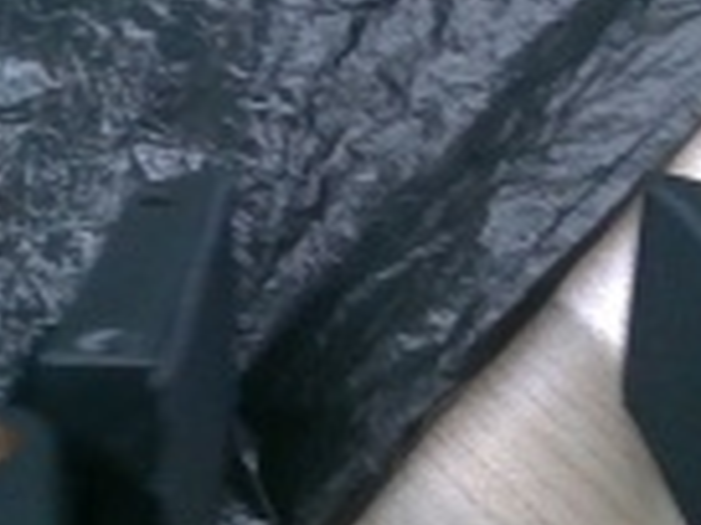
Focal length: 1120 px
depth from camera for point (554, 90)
13.0 cm
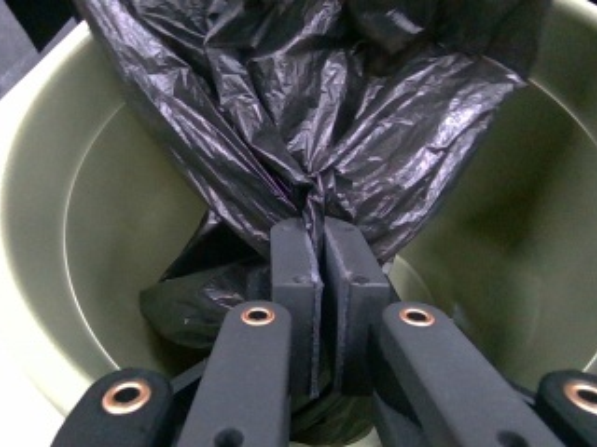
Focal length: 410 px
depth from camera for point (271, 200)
12.2 cm
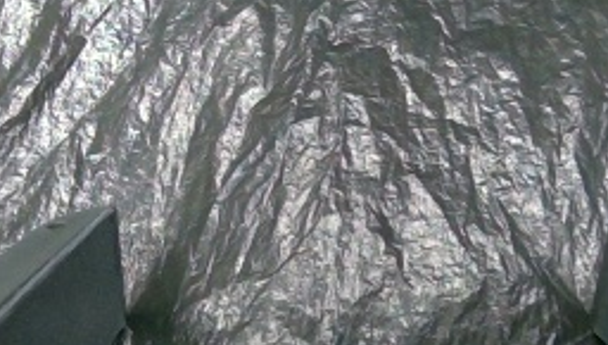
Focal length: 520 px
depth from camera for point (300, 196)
12.9 cm
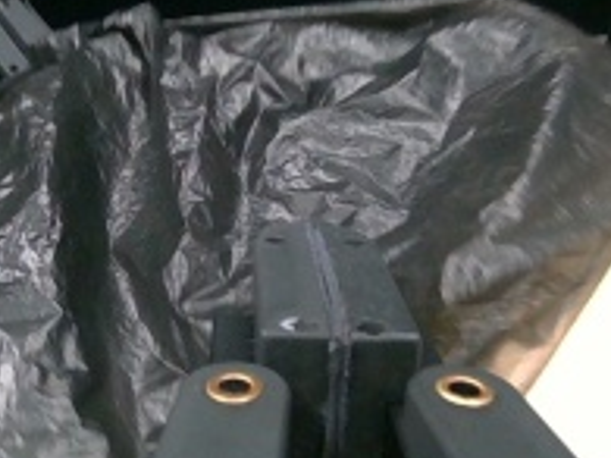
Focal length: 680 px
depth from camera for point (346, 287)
8.8 cm
